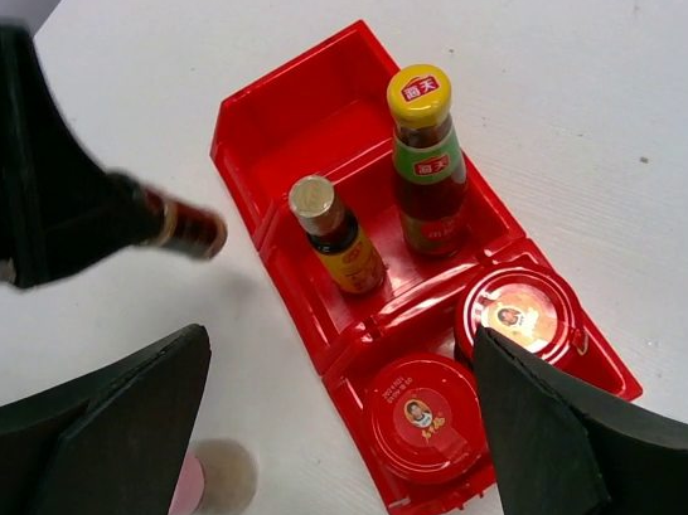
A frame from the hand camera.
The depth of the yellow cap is 25.1 cm.
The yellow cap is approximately 3.2 cm in width.
